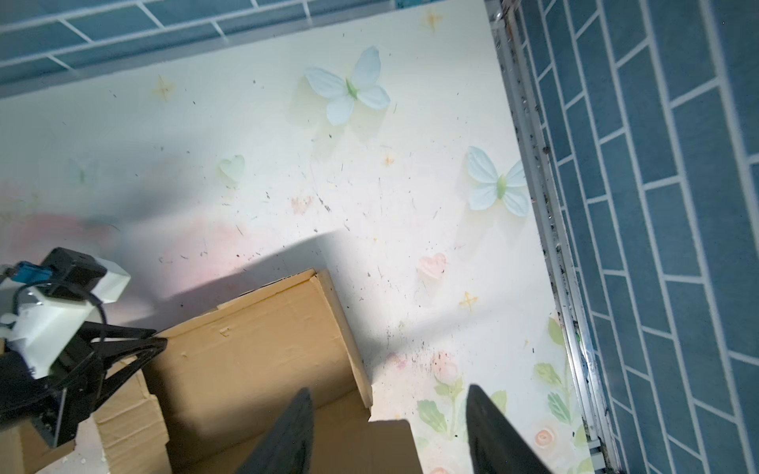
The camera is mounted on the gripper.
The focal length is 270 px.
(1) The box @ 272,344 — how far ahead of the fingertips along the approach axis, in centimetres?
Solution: 20.4
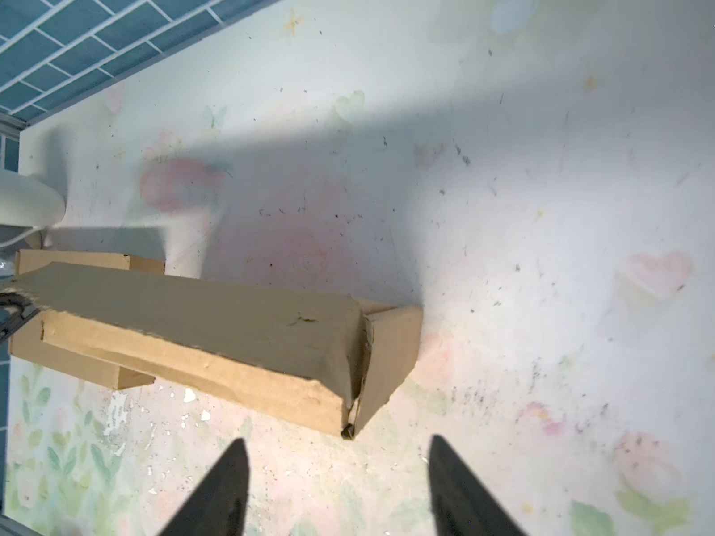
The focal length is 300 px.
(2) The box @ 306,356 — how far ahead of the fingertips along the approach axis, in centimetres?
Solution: 2.5
